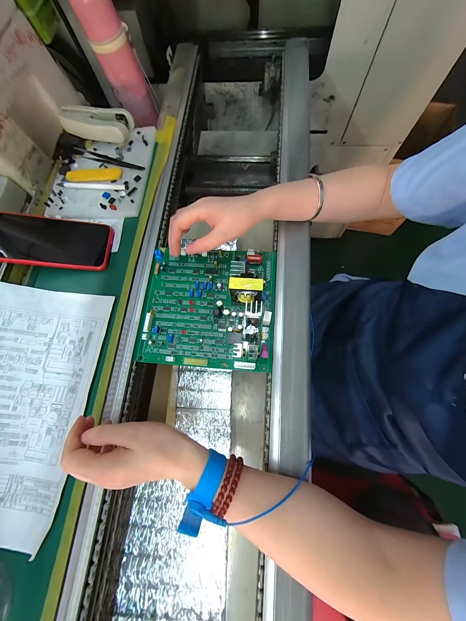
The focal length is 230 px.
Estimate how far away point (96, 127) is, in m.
0.38
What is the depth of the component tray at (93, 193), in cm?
38.5
